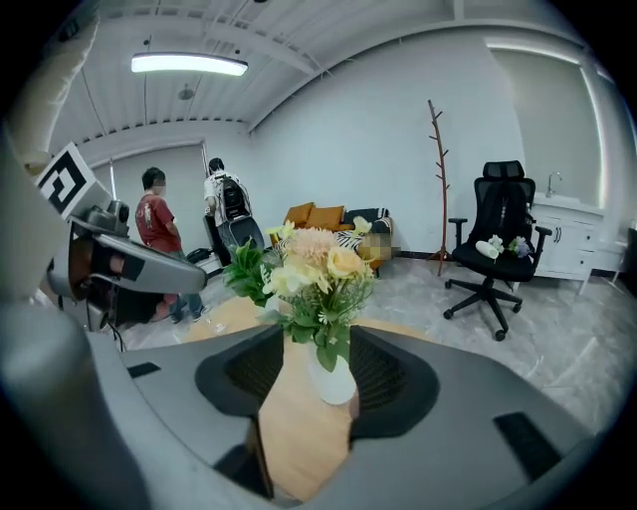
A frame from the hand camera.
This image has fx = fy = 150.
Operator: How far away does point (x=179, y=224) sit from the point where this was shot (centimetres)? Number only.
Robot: 205.5
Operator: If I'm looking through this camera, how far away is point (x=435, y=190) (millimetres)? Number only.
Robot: 1258
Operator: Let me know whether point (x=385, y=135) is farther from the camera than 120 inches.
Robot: No.
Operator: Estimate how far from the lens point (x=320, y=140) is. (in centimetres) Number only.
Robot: 180.9
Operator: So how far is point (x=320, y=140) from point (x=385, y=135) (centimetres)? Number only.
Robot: 89.1
